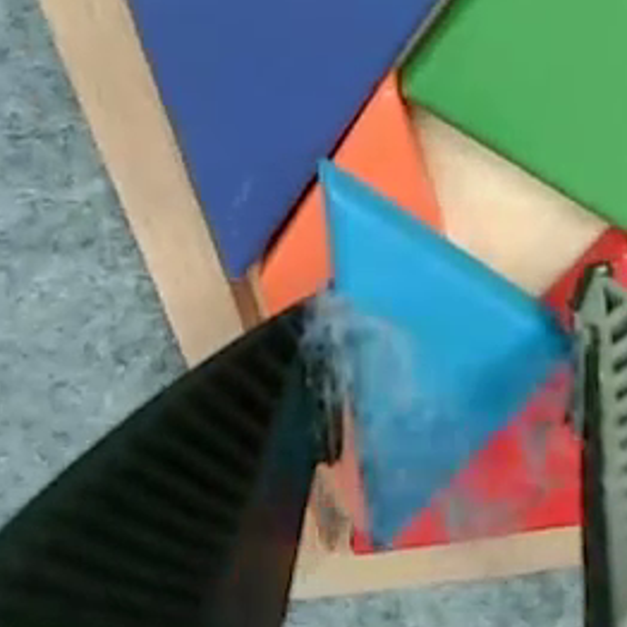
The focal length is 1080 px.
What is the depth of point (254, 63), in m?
0.126
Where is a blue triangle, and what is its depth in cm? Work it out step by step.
Position in the image: (453, 352)
Endpoints: (346, 355), (556, 324)
Apparent size = sqrt((556 - 346)^2 + (355 - 324)^2) = 212 px
True size: about 2.5 cm
Depth = focal length * true size / apparent size = 1080 * 2.5 / 212 = 12.7 cm
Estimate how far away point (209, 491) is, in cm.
9.8
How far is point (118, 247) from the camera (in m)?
0.152
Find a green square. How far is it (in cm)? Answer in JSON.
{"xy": [613, 41], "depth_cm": 12.1}
